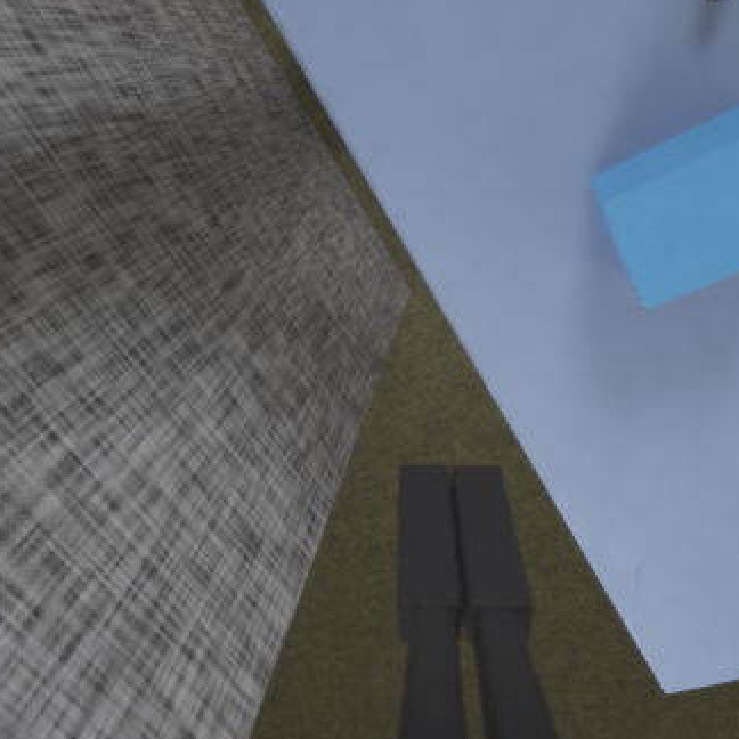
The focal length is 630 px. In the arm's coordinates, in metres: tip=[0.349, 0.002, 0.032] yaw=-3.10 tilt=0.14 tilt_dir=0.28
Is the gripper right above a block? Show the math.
Block: pixel (712, 201)
Where the gripper would land: (469, 313)
Gap right in the image ~ 0.055 m
Gap up in the image ~ 0.045 m
Image right, in the arm's axes = (cos(yaw), sin(yaw)) = (cos(-3.10), sin(-3.10)) = (-0.999, -0.042)
Image up, in the arm's axes = (-sin(yaw), cos(yaw)) = (0.042, -0.999)
Move = gap right * image right + gap up * image up = 0.055 * (-0.999, -0.042) + 0.045 * (0.042, -0.999) = (-0.053, -0.047) m
Target = tip + move = (0.349, 0.002) + (-0.053, -0.047) = (0.296, -0.045) m
Distance to move = sqrt((-0.053)**2 + (-0.047)**2) = 0.071 m
Lined up (within 0.02 m)? 0.071 >= 0.02, so no
